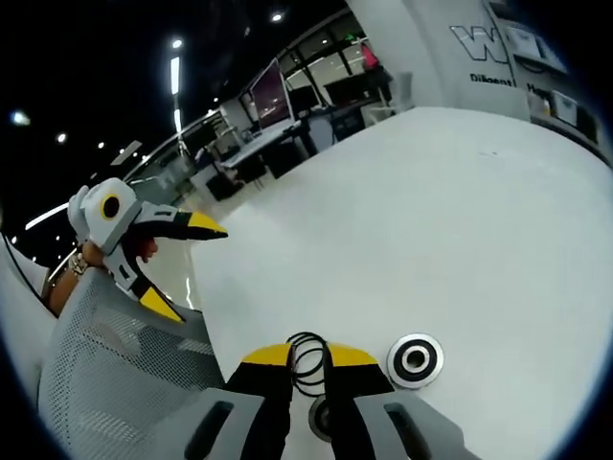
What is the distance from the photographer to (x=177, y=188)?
13.900 ft

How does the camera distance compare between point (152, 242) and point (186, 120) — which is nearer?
point (152, 242)

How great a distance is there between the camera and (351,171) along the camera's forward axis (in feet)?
1.347

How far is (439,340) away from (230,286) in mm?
271

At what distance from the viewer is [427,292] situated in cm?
16.1

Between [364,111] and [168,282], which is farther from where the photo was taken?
[168,282]

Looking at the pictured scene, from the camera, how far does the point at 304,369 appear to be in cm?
15.3

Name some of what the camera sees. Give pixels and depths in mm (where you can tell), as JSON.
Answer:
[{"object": "wheel", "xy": [415, 360], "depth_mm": 108}, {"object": "rings", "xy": [306, 360]}]

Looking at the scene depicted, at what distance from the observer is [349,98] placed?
252.2cm

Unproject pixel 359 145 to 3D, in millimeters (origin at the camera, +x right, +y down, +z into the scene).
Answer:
(148, -286, 535)

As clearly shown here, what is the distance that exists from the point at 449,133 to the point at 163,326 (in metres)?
0.757

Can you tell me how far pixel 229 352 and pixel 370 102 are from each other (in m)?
2.452

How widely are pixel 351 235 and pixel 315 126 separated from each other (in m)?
1.948

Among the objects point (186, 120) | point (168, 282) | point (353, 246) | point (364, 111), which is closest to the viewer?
point (353, 246)

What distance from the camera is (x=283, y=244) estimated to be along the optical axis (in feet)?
0.999

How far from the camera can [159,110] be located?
2.623 metres

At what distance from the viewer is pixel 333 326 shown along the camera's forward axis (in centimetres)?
17.7

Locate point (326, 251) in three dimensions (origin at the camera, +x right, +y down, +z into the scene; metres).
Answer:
(0.021, 0.012, 0.257)
